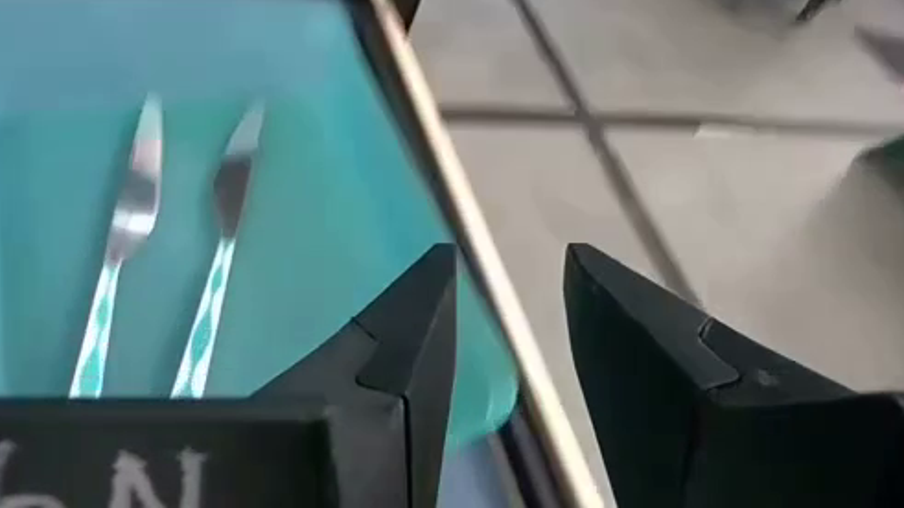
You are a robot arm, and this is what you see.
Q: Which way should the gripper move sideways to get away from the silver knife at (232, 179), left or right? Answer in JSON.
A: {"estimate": "right"}
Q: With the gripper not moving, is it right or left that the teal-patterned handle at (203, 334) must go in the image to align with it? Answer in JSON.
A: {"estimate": "right"}
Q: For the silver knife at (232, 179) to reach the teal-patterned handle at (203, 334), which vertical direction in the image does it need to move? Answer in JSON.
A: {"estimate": "down"}
